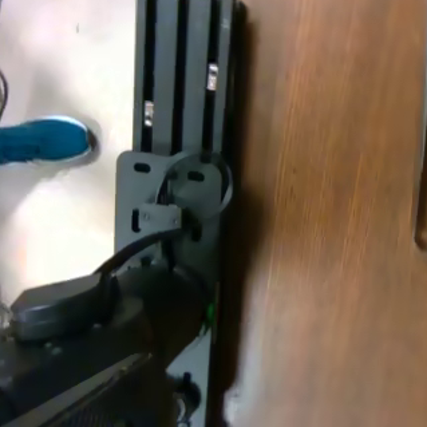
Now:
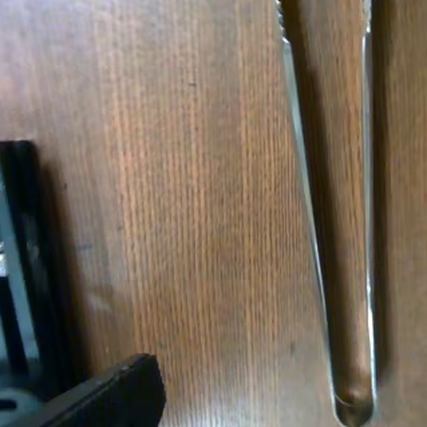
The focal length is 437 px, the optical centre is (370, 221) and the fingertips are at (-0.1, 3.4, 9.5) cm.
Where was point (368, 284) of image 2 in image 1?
out of view
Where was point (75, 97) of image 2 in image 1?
out of view
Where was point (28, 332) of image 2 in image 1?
[218, 133]
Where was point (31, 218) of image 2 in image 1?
[234, 57]
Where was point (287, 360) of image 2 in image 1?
[381, 199]
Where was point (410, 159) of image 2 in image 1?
out of view
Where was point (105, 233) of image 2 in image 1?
[276, 78]
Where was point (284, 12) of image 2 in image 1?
out of view
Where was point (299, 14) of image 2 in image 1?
out of view
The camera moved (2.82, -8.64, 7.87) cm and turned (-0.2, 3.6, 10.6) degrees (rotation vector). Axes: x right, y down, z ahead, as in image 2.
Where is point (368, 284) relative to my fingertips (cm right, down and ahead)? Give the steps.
Same point in image 1: out of view, so can't triangulate
Depth ≈ 21.1 cm
Right of the camera = (x − centre x) × depth / focal length = (368 − 370) × 21.1 / 437 = -0.1 cm
Down from the camera = (y − centre y) × depth / focal length = (284 − 221) × 21.1 / 437 = 3.0 cm
From the fingertips = (right, down, depth) − fingertips = (-0.1, 3.0, 21.1) − (-0.1, 3.4, 9.5) = (0.0, -0.4, 11.6) cm
Is that point where the fingertips would close? no
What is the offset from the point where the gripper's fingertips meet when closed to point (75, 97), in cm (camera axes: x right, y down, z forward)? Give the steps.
Same point in image 1: out of view, so can't triangulate
Depth ≈ 18.8 cm
Right of the camera ≈ -12.9 cm
Down from the camera ≈ -5.5 cm
From the fingertips = (right, down, depth) − fingertips = (-12.9, -5.5, 18.8) − (-0.1, 3.4, 9.5) = (-12.8, -8.9, 9.3) cm
Is that point where the fingertips would close? no
